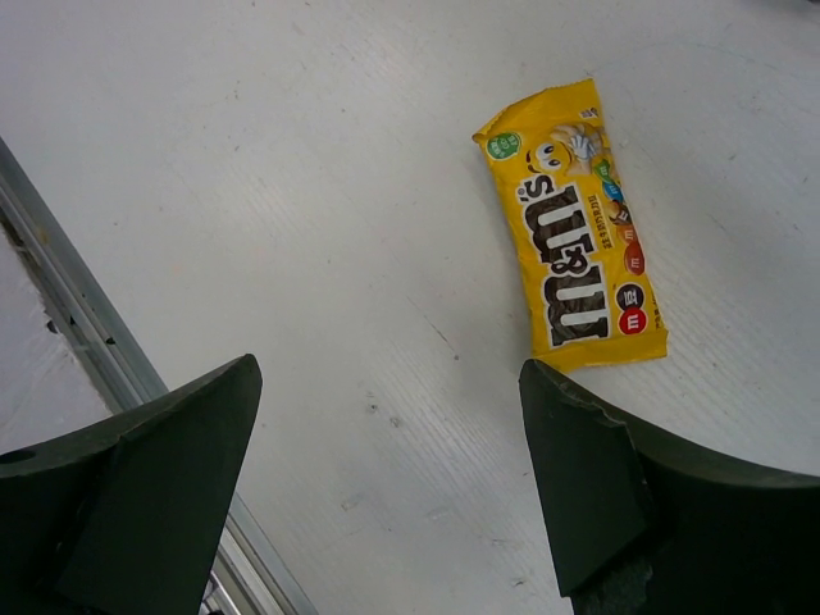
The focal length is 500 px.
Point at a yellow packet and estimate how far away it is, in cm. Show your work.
Pixel: (547, 153)
Edge pixels: (530, 96), (605, 362)
Size in pixels = √((605 − 530)² + (362 − 96)²) = 276 px
True size ≈ 13.0 cm
Distance = focal length × true size ÷ size in pixels = 500 × 13.0 ÷ 276 = 23.6 cm
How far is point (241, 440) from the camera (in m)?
0.135
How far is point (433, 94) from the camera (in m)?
0.269
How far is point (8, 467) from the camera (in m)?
0.069
